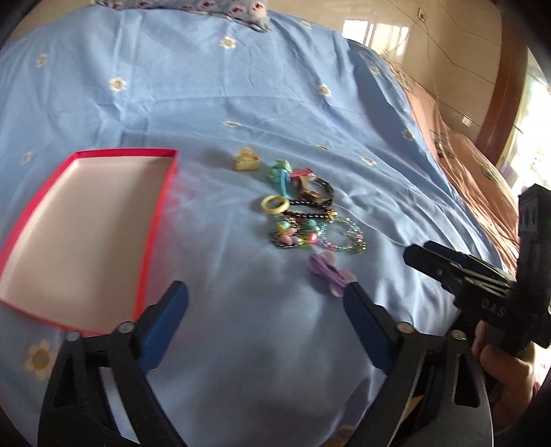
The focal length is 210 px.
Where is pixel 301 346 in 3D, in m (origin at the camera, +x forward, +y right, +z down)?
(0.144, 0.028, 0.092)

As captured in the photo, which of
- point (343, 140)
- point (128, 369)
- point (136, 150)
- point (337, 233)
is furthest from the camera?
point (343, 140)

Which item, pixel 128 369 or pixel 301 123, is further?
pixel 301 123

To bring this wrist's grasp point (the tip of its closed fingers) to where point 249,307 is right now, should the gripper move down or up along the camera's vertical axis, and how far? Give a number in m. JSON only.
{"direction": "down", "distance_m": 0.032}

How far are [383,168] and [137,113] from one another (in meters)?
0.61

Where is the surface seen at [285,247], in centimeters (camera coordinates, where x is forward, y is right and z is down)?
(22.5, 2.1, 2.2)

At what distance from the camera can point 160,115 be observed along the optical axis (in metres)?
0.41

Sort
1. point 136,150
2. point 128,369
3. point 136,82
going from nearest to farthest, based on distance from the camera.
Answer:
point 128,369
point 136,150
point 136,82

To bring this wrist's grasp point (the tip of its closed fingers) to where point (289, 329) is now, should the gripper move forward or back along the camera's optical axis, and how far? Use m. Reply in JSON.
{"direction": "forward", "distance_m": 0.023}

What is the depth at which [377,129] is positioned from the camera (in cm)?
58.2

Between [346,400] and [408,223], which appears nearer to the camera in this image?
[346,400]

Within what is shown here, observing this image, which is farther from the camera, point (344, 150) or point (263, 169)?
point (344, 150)

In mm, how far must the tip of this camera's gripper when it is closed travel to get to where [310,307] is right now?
64

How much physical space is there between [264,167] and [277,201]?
3.44 inches

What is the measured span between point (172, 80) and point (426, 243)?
616 mm

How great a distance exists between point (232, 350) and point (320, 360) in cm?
6.7

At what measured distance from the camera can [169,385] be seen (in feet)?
0.35

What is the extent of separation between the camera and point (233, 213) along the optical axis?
252 mm

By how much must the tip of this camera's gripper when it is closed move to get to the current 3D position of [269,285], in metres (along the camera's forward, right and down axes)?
(0.053, 0.004, 0.017)

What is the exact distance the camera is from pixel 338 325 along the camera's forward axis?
157 mm

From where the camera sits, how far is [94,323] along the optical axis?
4.95 inches

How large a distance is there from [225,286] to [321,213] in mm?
169

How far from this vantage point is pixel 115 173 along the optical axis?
26.6 centimetres

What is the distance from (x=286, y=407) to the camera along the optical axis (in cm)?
10.8

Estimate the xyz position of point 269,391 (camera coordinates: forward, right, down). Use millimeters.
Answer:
(116, 3, 115)

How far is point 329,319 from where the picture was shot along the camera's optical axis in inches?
6.35

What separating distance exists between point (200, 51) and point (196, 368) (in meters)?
0.66
